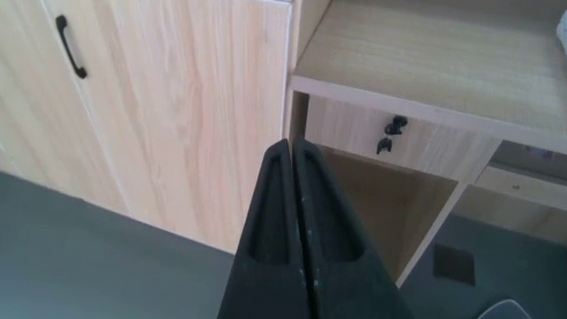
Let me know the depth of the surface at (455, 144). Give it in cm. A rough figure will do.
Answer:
57
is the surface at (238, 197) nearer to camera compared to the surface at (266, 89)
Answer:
no
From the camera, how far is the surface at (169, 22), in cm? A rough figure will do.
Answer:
54
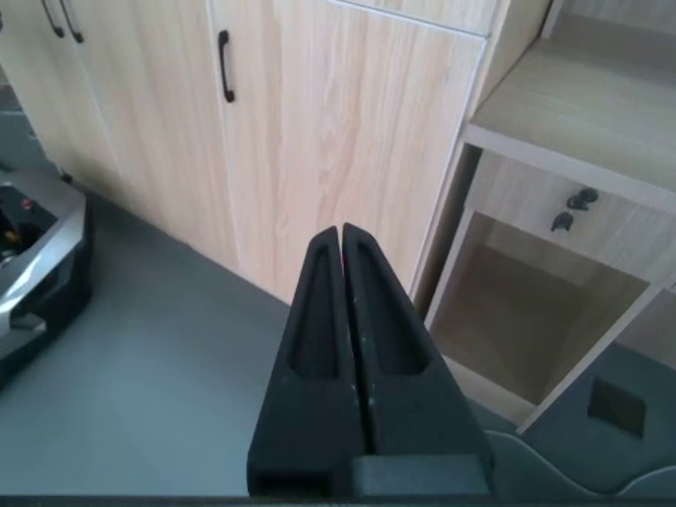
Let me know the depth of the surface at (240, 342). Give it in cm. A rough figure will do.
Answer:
104
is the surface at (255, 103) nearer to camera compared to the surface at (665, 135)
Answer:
no
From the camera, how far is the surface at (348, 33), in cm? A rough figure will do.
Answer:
60
